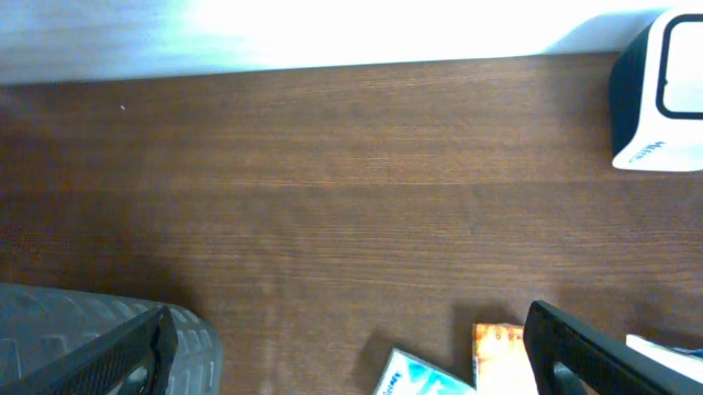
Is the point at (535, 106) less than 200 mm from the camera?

No.

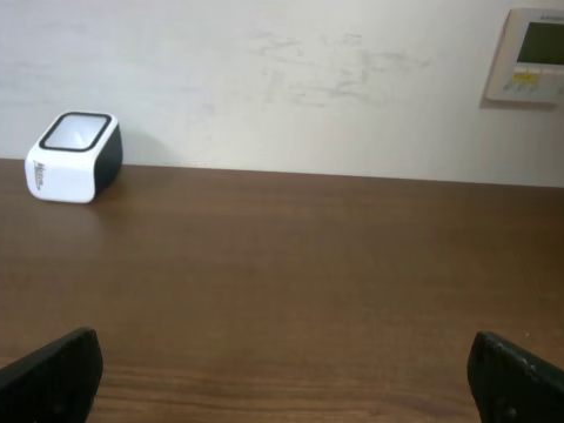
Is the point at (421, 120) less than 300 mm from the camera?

No.

